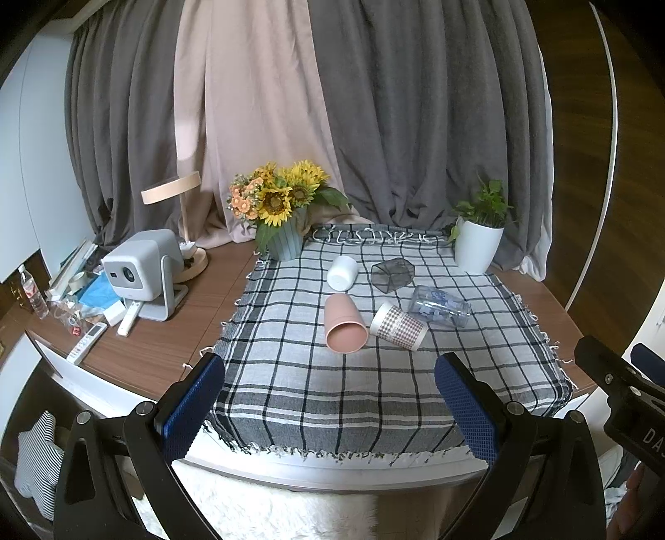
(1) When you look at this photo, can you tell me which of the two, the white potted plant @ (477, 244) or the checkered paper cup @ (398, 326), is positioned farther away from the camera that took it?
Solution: The white potted plant
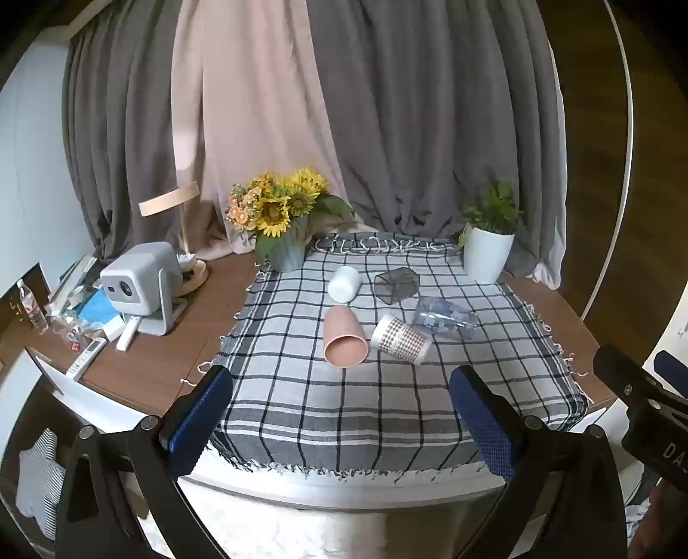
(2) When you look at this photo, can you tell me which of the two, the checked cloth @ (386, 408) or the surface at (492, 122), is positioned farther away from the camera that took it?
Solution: The surface at (492, 122)
